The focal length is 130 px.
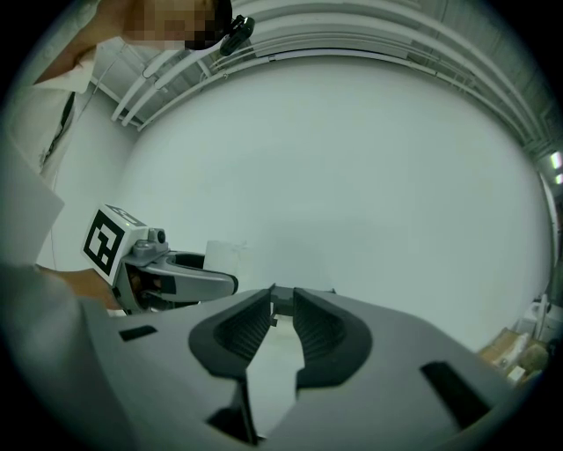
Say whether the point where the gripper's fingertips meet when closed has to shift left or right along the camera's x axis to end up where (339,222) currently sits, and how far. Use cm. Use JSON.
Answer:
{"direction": "right", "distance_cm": 17.3}

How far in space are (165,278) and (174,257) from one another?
69 millimetres

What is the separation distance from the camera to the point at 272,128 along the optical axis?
49.0 cm

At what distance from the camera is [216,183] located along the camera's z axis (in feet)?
1.592

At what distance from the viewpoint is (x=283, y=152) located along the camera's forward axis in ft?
1.477

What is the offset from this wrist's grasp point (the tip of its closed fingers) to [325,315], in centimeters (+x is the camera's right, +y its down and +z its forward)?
(3.3, 0.2, -3.9)

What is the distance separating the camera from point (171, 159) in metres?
0.625

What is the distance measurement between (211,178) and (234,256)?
472 mm

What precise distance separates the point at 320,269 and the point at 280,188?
27.6 centimetres

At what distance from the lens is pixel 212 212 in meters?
0.462

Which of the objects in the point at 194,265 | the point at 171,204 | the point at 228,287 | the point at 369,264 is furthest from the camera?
the point at 171,204

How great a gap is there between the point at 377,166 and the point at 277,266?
464 millimetres

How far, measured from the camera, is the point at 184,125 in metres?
0.692

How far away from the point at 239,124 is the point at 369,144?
22.76 inches

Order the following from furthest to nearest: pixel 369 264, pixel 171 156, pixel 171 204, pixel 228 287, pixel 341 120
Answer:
pixel 171 156, pixel 171 204, pixel 341 120, pixel 369 264, pixel 228 287

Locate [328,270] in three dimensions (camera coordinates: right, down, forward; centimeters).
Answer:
(12.7, 12.9, 34.2)

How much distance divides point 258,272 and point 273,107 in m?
0.729

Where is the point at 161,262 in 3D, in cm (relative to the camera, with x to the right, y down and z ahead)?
(-13.5, 4.3, 11.5)

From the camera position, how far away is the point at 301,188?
0.409 meters

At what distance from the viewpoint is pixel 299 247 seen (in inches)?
14.68

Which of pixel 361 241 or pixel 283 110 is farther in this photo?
pixel 283 110

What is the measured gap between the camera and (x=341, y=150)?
16.11 inches

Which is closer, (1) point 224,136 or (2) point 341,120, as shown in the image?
(2) point 341,120

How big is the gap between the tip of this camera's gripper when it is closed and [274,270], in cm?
28.2

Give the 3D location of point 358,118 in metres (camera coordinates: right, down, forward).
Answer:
(0.318, -0.439, 0.423)

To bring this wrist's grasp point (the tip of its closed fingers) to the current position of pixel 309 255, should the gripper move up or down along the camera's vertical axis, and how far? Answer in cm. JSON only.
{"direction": "down", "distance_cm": 3.7}

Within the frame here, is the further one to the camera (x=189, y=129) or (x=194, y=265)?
(x=189, y=129)
